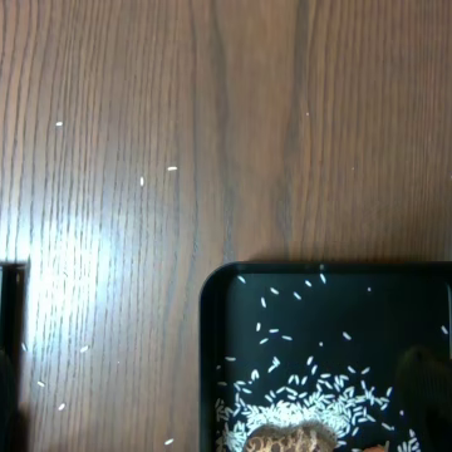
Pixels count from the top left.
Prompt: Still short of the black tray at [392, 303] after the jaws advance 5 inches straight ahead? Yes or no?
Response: Yes.

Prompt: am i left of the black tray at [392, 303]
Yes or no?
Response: Yes.

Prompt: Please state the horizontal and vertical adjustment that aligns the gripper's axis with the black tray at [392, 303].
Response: Right: 5.2 inches, down: 4.0 inches.

